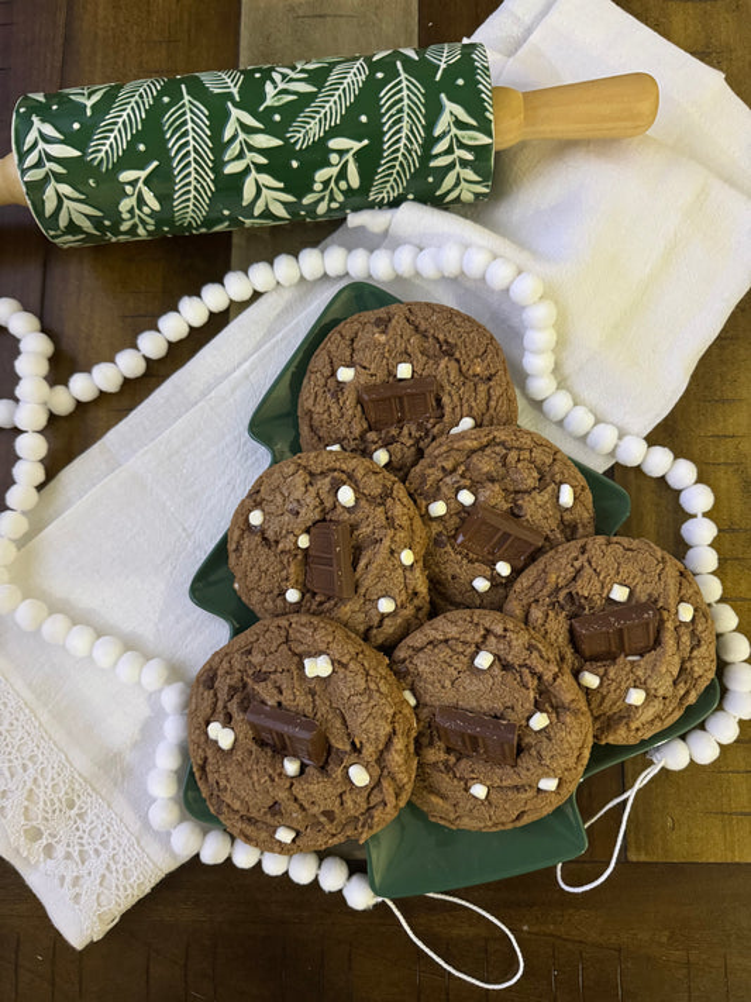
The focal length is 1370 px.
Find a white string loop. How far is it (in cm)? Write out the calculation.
Pixel: (448, 966)
Edges: (379, 898), (520, 975)
Apparent size = sqrt((520 - 379)^2 + (975 - 898)^2) = 161 px
Real size: about 6.8 cm
Distance = focal length * real size / apparent size = 1370 * 6.8 / 161 = 57.9 cm
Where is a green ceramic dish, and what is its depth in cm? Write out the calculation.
Pixel: (412, 832)
Edges: (285, 367), (505, 874)
Apparent size = sqrt((505 - 285)^2 + (874 - 367)^2) = 553 px
Real size: about 21.8 cm
Distance = focal length * real size / apparent size = 1370 * 21.8 / 553 = 54.0 cm
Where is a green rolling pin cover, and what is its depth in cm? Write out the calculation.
Pixel: (258, 144)
Edges: (21, 174), (491, 119)
Apparent size = sqrt((491 - 21)^2 + (174 - 119)^2) = 473 px
Real size: about 19.6 cm
Distance = focal length * real size / apparent size = 1370 * 19.6 / 473 = 56.8 cm
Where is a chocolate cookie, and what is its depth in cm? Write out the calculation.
Pixel: (300, 736)
Edges: (247, 632), (360, 840)
Apparent size = sqrt((360 - 247)^2 + (840 - 632)^2) = 237 px
Real size: about 9.0 cm
Distance = focal length * real size / apparent size = 1370 * 9.0 / 237 = 52.0 cm
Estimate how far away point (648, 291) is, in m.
0.60
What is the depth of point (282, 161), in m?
0.57
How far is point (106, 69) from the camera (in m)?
0.62
